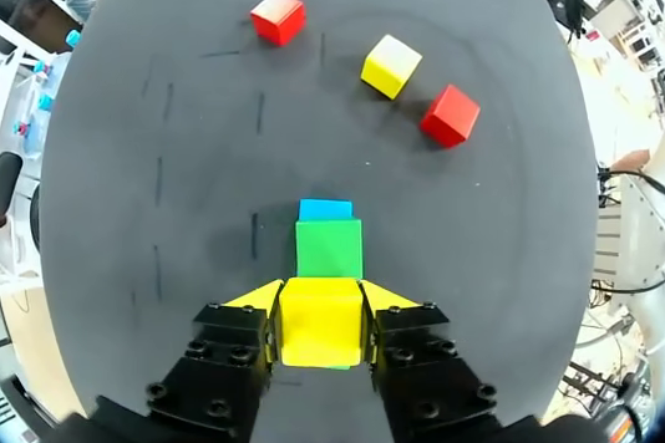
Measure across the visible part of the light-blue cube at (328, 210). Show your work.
True span ≈ 3.1 cm
Endpoints: (299, 210), (353, 210)
Span in the image = 353 - 299 = 54 px
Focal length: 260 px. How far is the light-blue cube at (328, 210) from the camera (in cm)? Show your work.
Distance from the camera = focal length · true span / span in the image = 260 · 3.1 / 54 = 14.9 cm
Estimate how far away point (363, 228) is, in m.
0.179
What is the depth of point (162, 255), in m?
0.176
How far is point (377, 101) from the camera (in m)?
0.188
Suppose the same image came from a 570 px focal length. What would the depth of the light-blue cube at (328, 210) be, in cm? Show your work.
Distance from the camera = focal length · true span / span in the image = 570 · 3.1 / 54 = 32.7 cm
